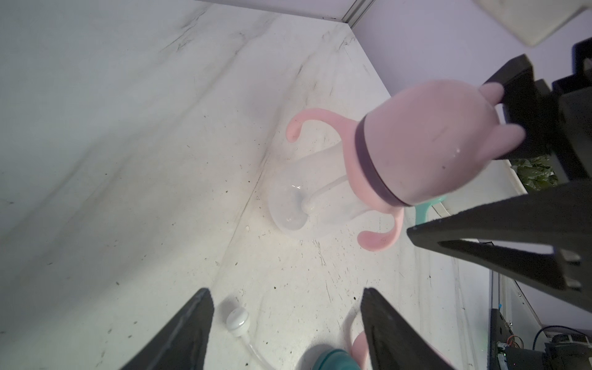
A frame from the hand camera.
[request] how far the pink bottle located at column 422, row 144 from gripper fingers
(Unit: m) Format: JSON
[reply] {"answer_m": 0.100}
